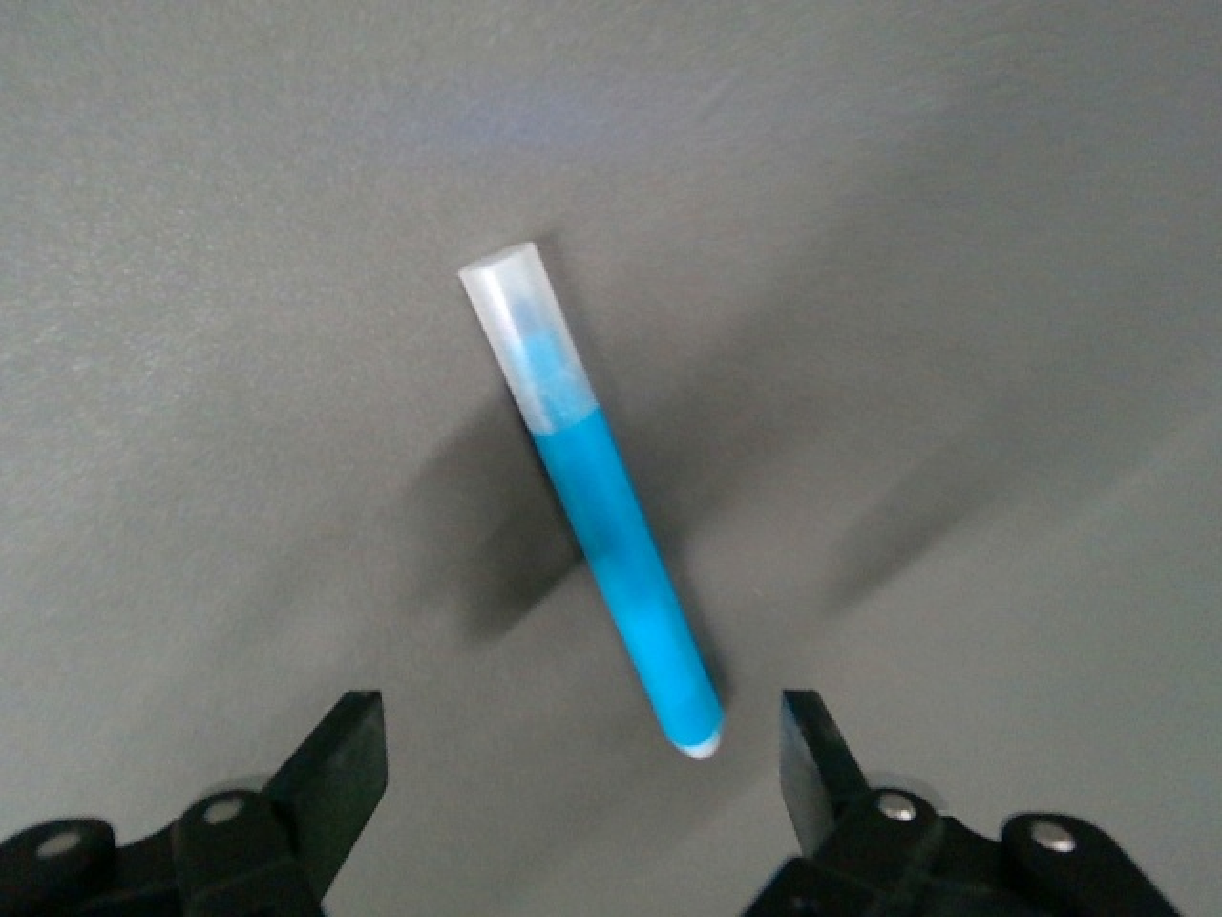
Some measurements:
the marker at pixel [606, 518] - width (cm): 1.6
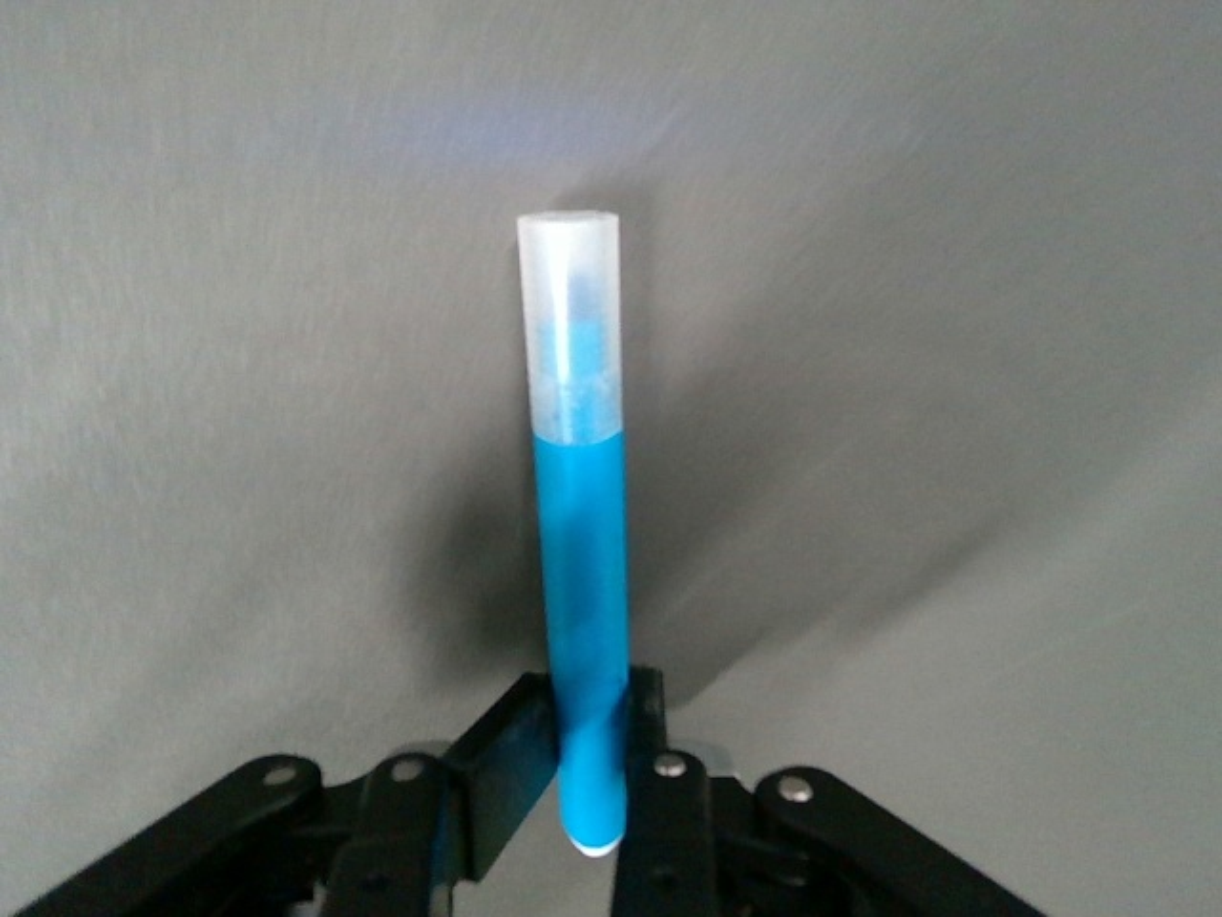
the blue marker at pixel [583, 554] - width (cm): 1.5
